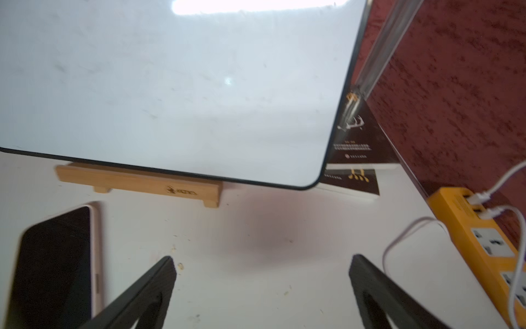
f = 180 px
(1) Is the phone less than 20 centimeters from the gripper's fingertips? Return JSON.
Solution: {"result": false}
